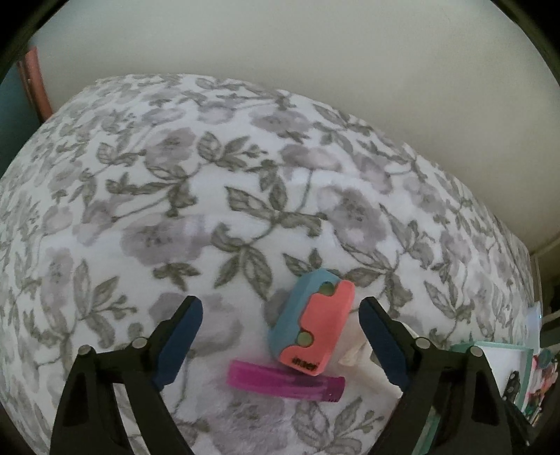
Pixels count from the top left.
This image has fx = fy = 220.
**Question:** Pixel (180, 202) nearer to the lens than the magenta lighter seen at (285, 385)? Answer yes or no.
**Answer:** no

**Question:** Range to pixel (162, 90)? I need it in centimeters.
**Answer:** 26 cm

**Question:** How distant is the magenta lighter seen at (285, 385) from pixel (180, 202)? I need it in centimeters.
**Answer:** 17 cm

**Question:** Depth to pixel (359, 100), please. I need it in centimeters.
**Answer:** 28 cm

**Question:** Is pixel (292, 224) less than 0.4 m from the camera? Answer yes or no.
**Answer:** yes

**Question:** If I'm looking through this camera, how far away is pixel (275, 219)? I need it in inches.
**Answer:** 7 in

